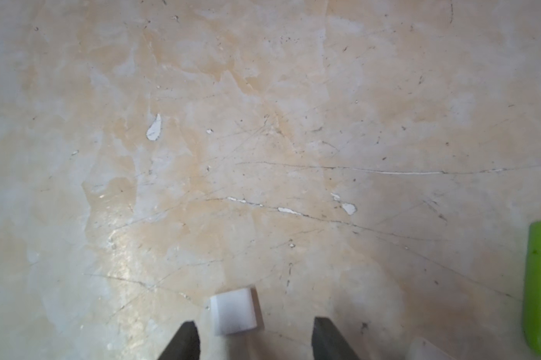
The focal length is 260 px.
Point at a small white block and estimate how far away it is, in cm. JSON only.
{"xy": [233, 312], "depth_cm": 11.6}
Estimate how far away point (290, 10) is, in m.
0.182
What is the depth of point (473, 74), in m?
0.163
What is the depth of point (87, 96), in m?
0.163
